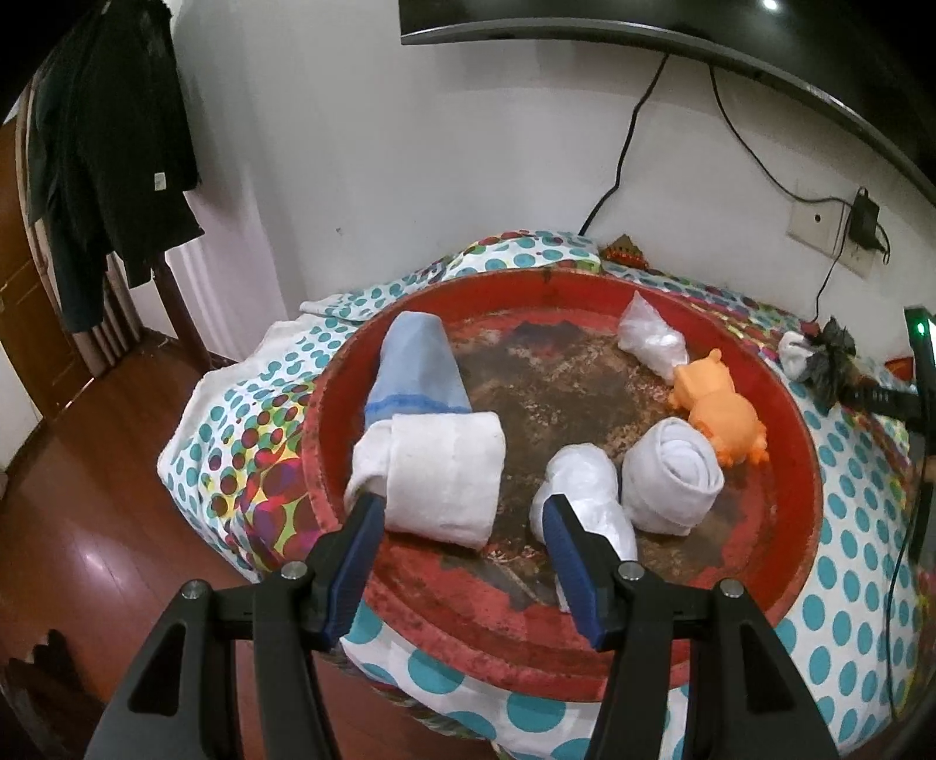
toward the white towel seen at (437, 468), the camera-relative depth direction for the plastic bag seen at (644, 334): closer
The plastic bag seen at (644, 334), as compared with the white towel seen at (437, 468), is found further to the right in the image.
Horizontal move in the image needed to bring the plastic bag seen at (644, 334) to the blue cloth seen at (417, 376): left.
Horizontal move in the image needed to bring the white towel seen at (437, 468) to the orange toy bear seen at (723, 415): right.
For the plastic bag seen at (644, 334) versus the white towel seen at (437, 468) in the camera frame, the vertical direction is up.
